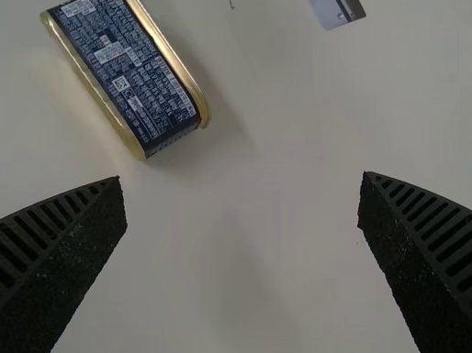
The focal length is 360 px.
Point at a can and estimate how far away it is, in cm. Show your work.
Position in the image: (126, 69)
Edge pixels: (90, 92), (167, 40)
Size in the image = √((167 - 90)² + (92 - 40)²) = 93 px
Physical size ≈ 5.2 cm
Depth = focal length · physical size / size in the image = 360 · 5.2 / 93 = 20.1 cm
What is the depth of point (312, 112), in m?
0.300
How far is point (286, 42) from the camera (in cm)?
30.1
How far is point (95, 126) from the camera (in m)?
0.244
